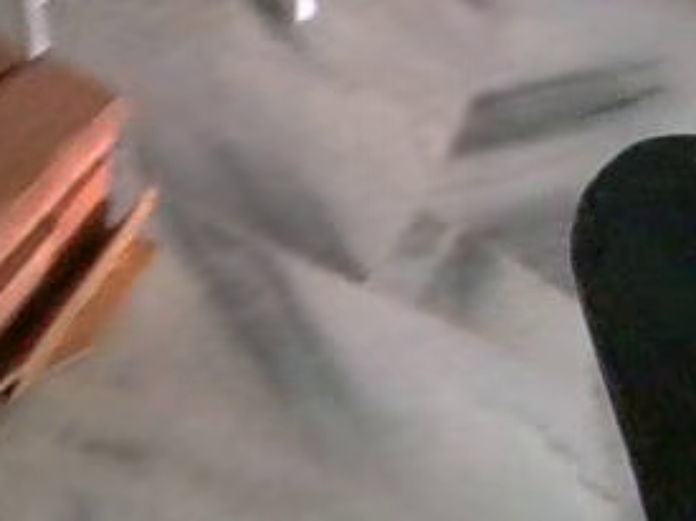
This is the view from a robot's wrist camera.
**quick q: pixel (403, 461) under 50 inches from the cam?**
Yes

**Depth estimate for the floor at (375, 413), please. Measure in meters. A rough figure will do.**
About 0.95 meters

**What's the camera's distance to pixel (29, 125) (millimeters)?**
About 792 millimeters

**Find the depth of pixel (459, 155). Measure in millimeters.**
About 1171 millimeters

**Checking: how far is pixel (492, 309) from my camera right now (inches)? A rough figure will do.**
About 42 inches

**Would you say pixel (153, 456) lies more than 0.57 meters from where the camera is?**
Yes

